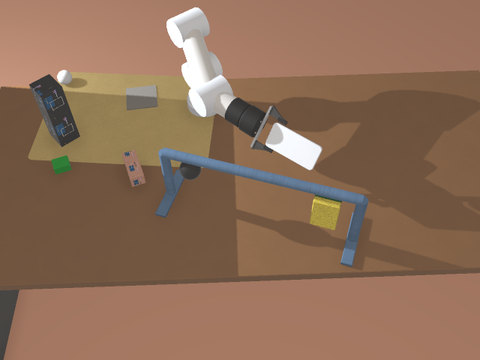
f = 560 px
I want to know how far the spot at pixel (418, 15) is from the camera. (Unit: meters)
3.10
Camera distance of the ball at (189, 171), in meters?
1.42
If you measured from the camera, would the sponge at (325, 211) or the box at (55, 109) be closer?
sponge
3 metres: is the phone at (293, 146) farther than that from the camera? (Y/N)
N
